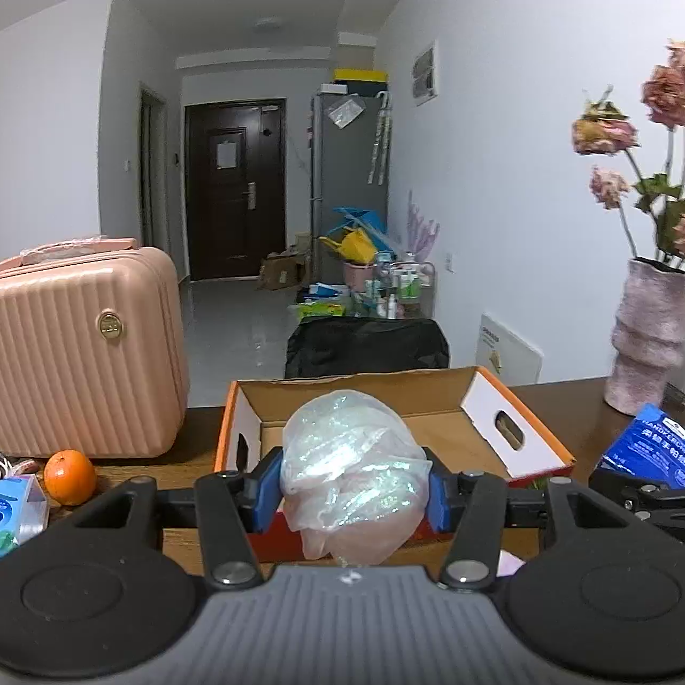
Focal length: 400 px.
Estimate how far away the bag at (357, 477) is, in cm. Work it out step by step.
True span ≈ 4.7 cm
Endpoints: (281, 474), (428, 481)
Apparent span = √((428 − 281)² + (481 − 474)²) = 147 px
Distance from the camera = focal length × true span ÷ apparent span = 400 × 4.7 ÷ 147 = 12.8 cm
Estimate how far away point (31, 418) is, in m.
0.357
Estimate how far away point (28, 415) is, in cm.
35.4
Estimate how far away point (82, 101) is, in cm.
170.2
